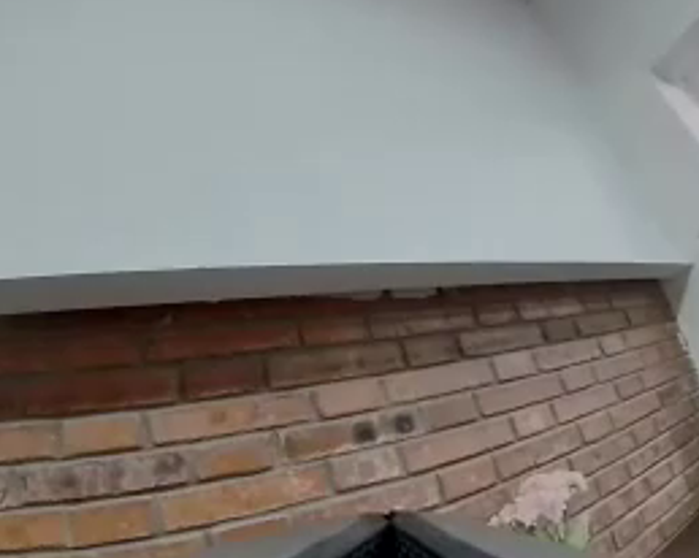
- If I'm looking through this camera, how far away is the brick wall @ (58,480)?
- About 44.8 cm.
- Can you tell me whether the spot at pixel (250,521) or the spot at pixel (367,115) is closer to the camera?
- The spot at pixel (250,521).
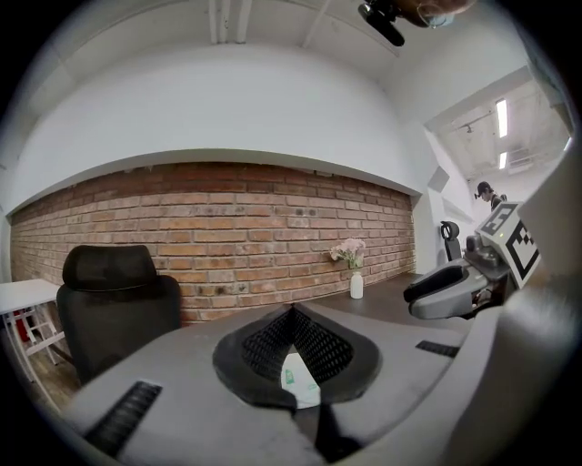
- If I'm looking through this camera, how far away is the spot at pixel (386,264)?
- About 85.7 cm.
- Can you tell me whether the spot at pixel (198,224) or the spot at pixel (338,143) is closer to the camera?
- The spot at pixel (198,224).
